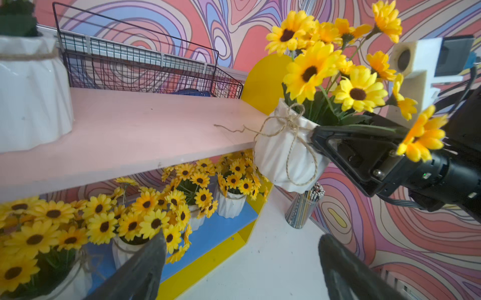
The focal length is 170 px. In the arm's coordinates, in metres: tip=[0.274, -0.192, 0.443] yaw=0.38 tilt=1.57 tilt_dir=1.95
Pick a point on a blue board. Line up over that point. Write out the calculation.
Blue board: pixel (219, 228)
Going straight down, the gripper lands at: (228, 273)
Offset right in the image ~ 0.025 m (measured parallel to the ground, though from here the point appears left of the landing spot)
Offset up in the image ~ 0.233 m
Image right, in the arm's axes = (cos(yaw), sin(yaw)) = (cos(0.38), sin(0.38)) = (0.929, 0.371)
Image up, in the arm's axes = (-sin(yaw), cos(yaw)) = (-0.371, 0.929)
Move = offset right * image right + offset up * image up = 0.025 * (0.929, 0.371) + 0.233 * (-0.371, 0.929) = (-0.063, 0.226) m
Target = tip + move = (0.274, -0.192) + (-0.063, 0.226) = (0.211, 0.034) m
Length of the move = sqrt((-0.063)**2 + 0.226**2) = 0.235 m
Lined up to begin with (within 0.02 m)? 0.235 >= 0.02, so no
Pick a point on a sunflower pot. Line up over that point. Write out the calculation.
Sunflower pot: pixel (231, 203)
Going straight down, the gripper lands at: (228, 273)
Offset right in the image ~ 0.041 m
Offset up in the image ~ 0.266 m
Image right, in the arm's axes = (cos(yaw), sin(yaw)) = (cos(0.38), sin(0.38)) = (0.929, 0.371)
Image up, in the arm's axes = (-sin(yaw), cos(yaw)) = (-0.371, 0.929)
Move = offset right * image right + offset up * image up = 0.041 * (0.929, 0.371) + 0.266 * (-0.371, 0.929) = (-0.061, 0.262) m
Target = tip + move = (0.274, -0.192) + (-0.061, 0.262) = (0.213, 0.070) m
Length of the move = sqrt((-0.061)**2 + 0.262**2) = 0.269 m
Lined up to begin with (within 0.02 m)? 0.269 >= 0.02, so no
